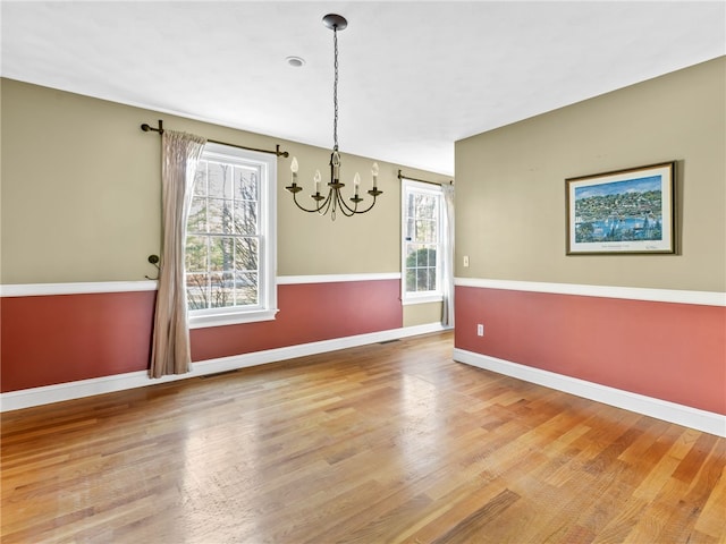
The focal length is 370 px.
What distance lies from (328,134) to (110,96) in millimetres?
2062

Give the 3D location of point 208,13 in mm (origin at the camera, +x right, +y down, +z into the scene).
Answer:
(-901, -1509, 2150)

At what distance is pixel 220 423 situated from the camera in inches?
108

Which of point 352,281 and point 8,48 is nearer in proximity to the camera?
point 8,48

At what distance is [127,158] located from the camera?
3420 millimetres

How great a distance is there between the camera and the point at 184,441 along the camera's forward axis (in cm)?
248

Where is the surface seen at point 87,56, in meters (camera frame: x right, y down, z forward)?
(-1.95, -1.53, 2.62)

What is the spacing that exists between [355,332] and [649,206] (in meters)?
3.47

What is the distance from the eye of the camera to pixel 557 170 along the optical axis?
3449 millimetres

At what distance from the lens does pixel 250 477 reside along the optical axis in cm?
208

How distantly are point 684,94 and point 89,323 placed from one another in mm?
5112

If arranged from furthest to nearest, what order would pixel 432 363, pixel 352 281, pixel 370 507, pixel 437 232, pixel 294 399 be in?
pixel 437 232
pixel 352 281
pixel 432 363
pixel 294 399
pixel 370 507

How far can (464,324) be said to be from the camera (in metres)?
4.32

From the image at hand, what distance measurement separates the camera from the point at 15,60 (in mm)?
2676

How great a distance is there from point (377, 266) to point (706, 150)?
141 inches

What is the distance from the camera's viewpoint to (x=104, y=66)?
2746 mm

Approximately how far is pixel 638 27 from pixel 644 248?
1541 mm

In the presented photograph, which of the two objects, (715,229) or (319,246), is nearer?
(715,229)

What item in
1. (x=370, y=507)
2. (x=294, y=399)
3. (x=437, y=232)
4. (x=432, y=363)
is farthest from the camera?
(x=437, y=232)

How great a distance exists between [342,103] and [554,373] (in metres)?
3.20

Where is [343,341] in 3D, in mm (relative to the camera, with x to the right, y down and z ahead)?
(-264, 928, 4914)

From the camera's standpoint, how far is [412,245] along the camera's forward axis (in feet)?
19.0

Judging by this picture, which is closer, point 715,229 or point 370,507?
point 370,507
